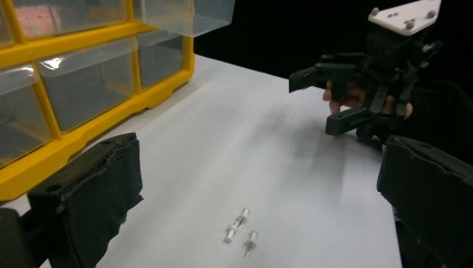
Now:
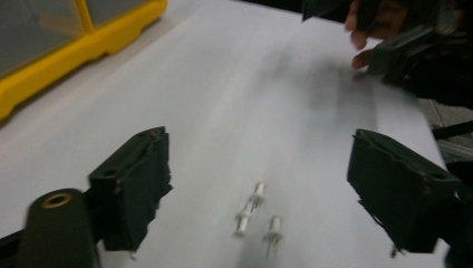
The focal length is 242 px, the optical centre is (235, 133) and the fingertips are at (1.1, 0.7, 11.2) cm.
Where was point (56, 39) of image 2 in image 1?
[115, 98]
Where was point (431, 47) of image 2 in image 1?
[367, 120]
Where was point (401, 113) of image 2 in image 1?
[366, 167]
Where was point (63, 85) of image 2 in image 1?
[115, 129]
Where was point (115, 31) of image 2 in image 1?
[155, 93]
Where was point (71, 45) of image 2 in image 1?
[125, 102]
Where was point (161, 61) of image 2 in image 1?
[185, 116]
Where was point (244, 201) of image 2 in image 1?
[233, 220]
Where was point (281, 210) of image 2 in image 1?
[259, 228]
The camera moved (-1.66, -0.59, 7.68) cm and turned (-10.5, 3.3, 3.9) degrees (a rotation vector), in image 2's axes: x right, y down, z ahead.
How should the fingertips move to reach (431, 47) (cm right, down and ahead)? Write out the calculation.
Same point in image 1: (367, 120)
Lens distortion: small
Corrected for the turn = (367, 120) rotated by (10.5, -3.3, -3.9) degrees = (350, 67)
Shift in x = 350 - 431 = -81 px
Pixels from centre = 350 - 235 = 115 px
Depth = (focal length × move right - pixels from centre × move ahead) / shift = (242 × (-1.66) - 115 × 7.68) / (-81) = (-401.72 - 883.2) / (-81) = -1284.92 / (-81) = 15.9 cm
Right of the camera = (x - centre x) × depth / focal length = (431 - 235) × 15.9 / 242 = 12.9 cm
Down from the camera = (y - centre y) × depth / focal length = (47 - 133) × 15.9 / 242 = -5.7 cm
From the fingertips = (right, down, depth) - fingertips = (12.9, -5.7, 15.9) - (1.1, 0.7, 11.2) = (11.8, -6.4, 4.7) cm
Between the fingers? no
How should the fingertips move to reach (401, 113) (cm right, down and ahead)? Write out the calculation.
Same point in image 1: (366, 167)
Lens distortion: small
Corrected for the turn = (366, 167) rotated by (10.5, -3.3, -3.9) degrees = (348, 114)
Shift in x = 348 - 401 = -53 px
Pixels from centre = 348 - 235 = 113 px
Depth = (focal length × move right - pixels from centre × move ahead) / shift = (242 × (-1.66) - 113 × 7.68) / (-53) = (-401.72 - 867.84) / (-53) = -1269.56 / (-53) = 24.0 cm
Right of the camera = (x - centre x) × depth / focal length = (401 - 235) × 24.0 / 242 = 16.5 cm
Down from the camera = (y - centre y) × depth / focal length = (113 - 133) × 24.0 / 242 = -2.0 cm
From the fingertips = (right, down, depth) - fingertips = (16.5, -2.0, 24.0) - (1.1, 0.7, 11.2) = (15.4, -2.7, 12.8) cm
Between the fingers? no
